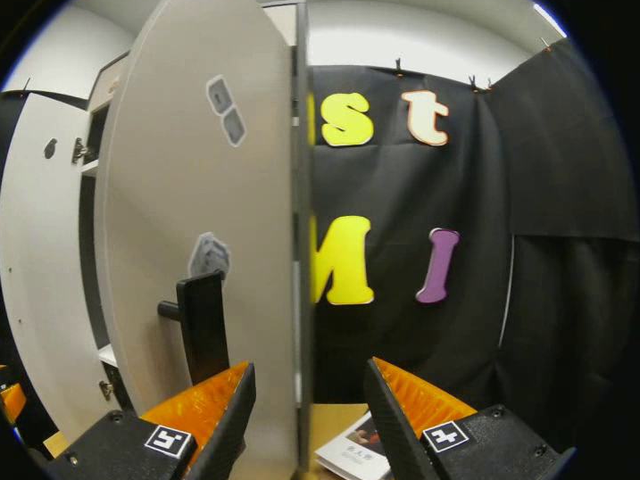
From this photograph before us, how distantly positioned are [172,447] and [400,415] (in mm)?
87

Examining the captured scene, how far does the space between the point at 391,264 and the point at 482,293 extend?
1.356 feet

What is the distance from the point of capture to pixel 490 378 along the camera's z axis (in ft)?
2.817

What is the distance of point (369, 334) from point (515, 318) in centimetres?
62.6

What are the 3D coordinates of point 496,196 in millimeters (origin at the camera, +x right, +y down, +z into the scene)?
(721, -228, 895)

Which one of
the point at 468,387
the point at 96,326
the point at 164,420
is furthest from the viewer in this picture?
the point at 468,387

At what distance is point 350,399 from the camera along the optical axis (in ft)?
2.975

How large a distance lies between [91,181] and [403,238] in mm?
973

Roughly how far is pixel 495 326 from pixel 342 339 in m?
0.659

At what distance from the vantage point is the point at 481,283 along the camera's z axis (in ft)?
2.939

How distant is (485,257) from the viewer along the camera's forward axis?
89.9 centimetres

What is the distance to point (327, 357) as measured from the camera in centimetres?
91.7

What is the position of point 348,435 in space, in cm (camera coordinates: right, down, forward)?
(7.2, 45.8, 41.5)

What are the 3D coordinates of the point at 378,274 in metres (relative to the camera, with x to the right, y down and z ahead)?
(0.206, 0.131, 0.921)

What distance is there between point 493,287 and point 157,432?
1.128m

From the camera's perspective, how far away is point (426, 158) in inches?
36.53

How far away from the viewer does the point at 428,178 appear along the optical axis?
926 millimetres

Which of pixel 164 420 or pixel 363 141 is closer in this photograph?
pixel 164 420

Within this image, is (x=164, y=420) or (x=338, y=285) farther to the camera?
(x=338, y=285)

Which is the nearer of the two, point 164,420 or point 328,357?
point 164,420

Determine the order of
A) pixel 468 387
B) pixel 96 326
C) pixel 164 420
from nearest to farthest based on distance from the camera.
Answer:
pixel 164 420 → pixel 96 326 → pixel 468 387

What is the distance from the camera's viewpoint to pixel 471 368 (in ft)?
2.872

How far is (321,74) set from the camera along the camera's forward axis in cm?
96.9
